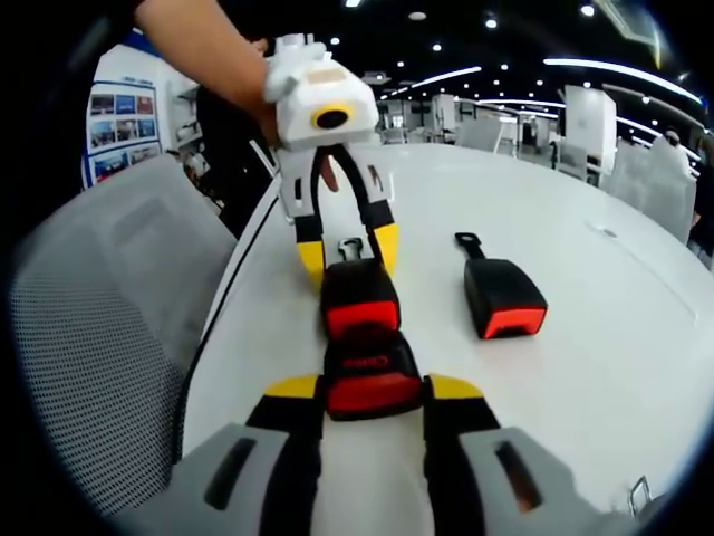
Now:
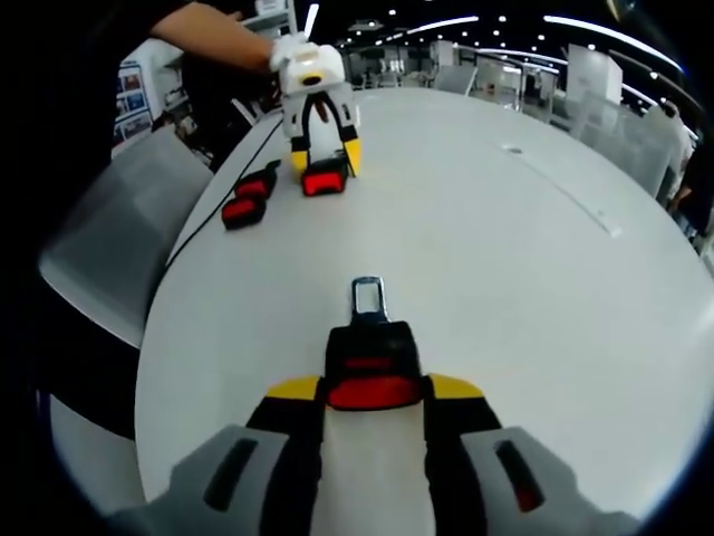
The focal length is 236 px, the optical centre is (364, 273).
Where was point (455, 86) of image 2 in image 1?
[480, 141]
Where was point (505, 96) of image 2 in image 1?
[503, 148]
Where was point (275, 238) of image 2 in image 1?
hidden
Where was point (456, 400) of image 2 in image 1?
on the gripper
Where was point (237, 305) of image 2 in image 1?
out of view
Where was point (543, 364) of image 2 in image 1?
out of view
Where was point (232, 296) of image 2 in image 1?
out of view
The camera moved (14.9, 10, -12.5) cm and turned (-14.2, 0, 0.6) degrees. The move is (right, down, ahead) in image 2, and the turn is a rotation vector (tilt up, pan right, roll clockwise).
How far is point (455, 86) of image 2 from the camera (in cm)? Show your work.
Same point in image 1: (480, 141)
Lens distortion: too large to triangulate
Depth ≈ 108.7 cm
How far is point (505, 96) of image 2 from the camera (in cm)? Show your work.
Same point in image 1: (503, 148)
Lens distortion: too large to triangulate
Depth ≈ 351.1 cm
